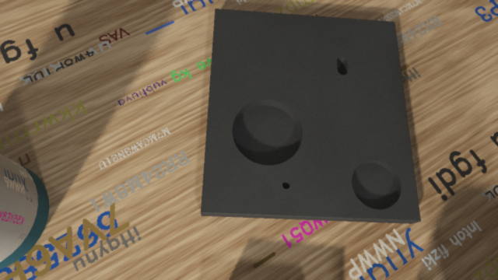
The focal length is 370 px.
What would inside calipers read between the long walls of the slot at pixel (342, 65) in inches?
0.3
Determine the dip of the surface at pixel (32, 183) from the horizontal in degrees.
89
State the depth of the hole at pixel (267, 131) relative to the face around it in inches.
0.4
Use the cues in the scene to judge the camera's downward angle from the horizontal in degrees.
70
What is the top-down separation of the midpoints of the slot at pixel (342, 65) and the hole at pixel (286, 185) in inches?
3.8
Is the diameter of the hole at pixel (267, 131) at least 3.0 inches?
No
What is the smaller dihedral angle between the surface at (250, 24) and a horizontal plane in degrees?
0
